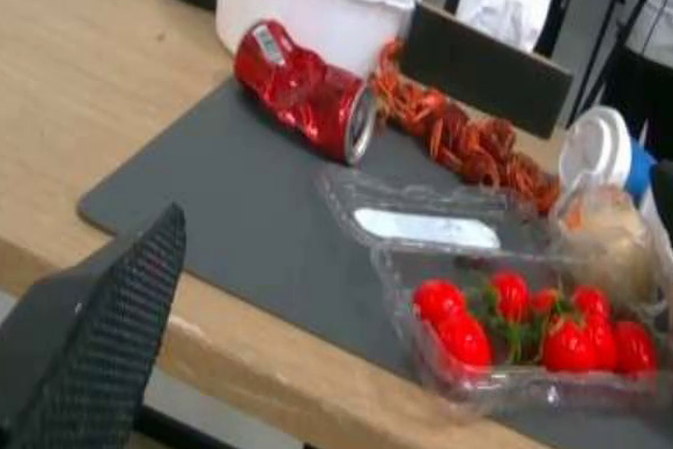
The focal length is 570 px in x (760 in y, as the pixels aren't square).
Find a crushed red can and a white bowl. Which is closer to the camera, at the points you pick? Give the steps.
Crushed red can: pixel (315, 97), depth ≈ 45.4 cm
White bowl: pixel (341, 10), depth ≈ 52.4 cm
Comparison: 45.4 < 52.4
Closer: crushed red can
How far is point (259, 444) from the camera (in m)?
1.099
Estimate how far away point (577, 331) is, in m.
0.325
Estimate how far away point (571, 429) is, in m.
0.302
